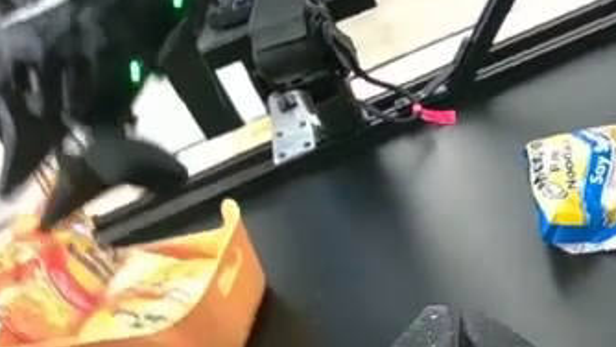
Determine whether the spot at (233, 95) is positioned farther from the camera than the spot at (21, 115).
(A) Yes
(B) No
(A)
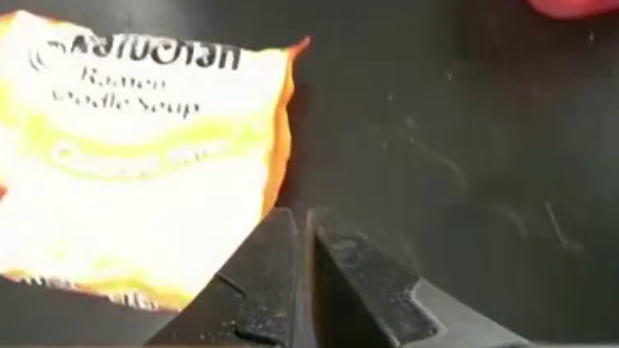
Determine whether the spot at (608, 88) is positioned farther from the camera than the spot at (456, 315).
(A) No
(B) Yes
(B)
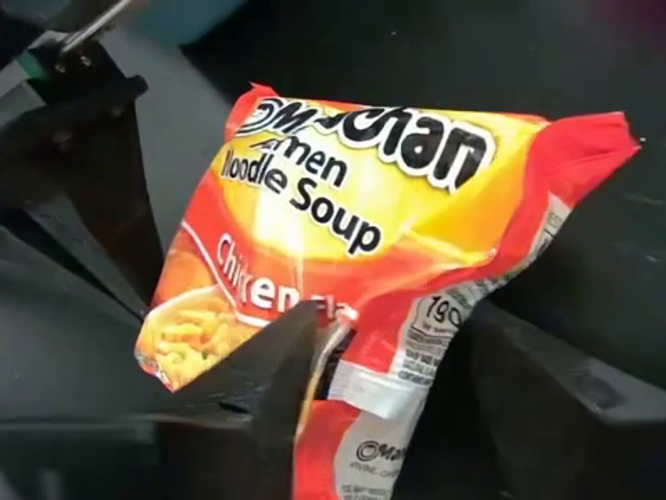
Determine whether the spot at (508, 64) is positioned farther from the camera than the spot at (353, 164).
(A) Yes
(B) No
(A)
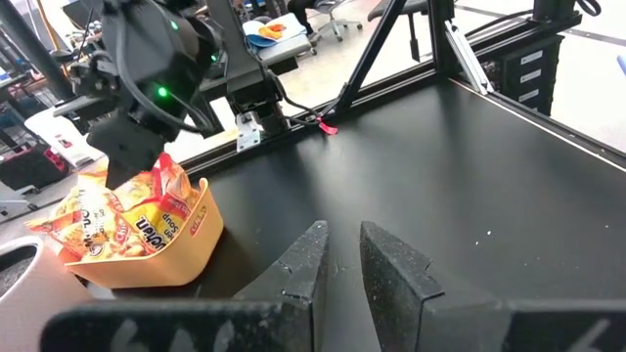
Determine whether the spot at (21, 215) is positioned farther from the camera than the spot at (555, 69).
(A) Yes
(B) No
(A)
